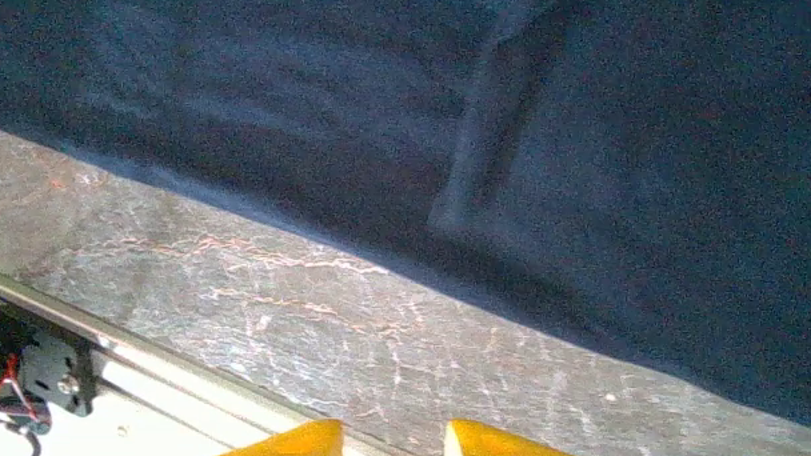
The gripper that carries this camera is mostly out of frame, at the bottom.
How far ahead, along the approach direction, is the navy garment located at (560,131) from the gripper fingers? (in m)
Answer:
That'd be 0.110 metres.
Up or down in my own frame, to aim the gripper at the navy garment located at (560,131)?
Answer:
To aim directly at the navy garment located at (560,131), the end effector must shift, in its own frame, up.
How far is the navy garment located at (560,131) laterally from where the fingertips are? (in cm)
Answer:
Roughly 5.6 centimetres to the right for the navy garment located at (560,131).
